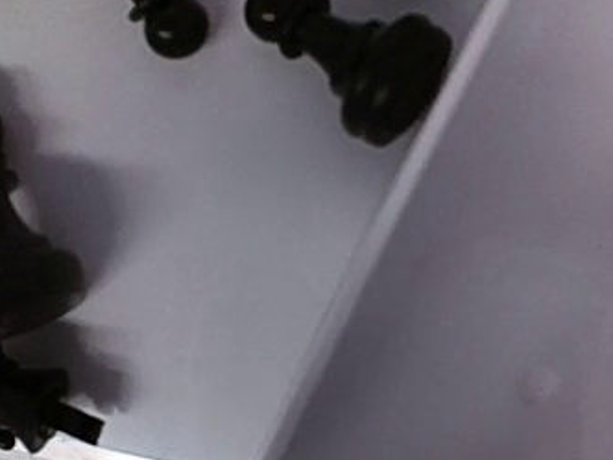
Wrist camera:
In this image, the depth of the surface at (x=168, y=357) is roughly 85 millimeters.
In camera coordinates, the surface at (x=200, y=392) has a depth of 86 millimeters.
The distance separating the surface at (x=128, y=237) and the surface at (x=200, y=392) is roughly 24 millimeters.
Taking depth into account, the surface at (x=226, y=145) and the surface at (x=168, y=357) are 30 millimeters apart.
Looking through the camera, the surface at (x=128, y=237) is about 84 millimeters away.
